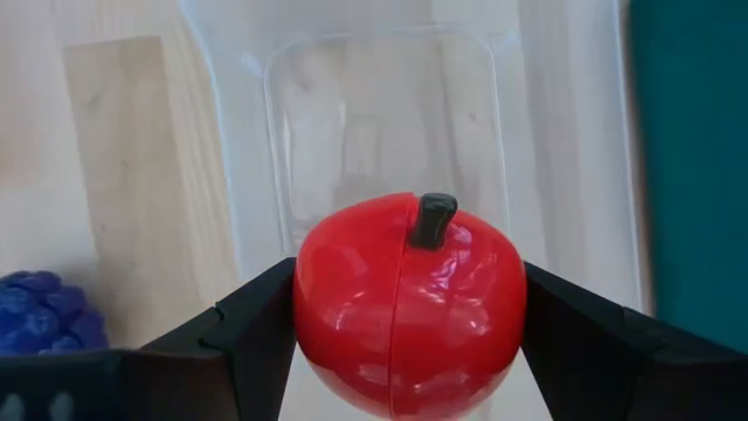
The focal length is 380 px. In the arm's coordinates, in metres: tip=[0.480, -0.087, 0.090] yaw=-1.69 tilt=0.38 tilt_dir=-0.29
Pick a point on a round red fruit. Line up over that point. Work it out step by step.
Round red fruit: pixel (402, 306)
Where the gripper would land: (412, 280)
Error right in the picture ≈ -0.006 m
Error up in the picture ≈ -0.001 m
Picture right, in the arm's axes = (cos(yaw), sin(yaw)) = (cos(-1.69), sin(-1.69)) = (-0.119, -0.993)
Picture up, in the arm's axes = (-sin(yaw), cos(yaw)) = (0.993, -0.119)
Move = error right × picture right + error up × picture up = -0.006 × (-0.119, -0.993) + (-0.001) × (0.993, -0.119) = (0.000, 0.006) m
Target = tip + move = (0.480, -0.087) + (0.000, 0.006) = (0.480, -0.081) m
Length of the move = √(0.000² + 0.006²) = 0.006 m
Lined up to begin with (within 0.02 m)? 0.006 < 0.02, so yes
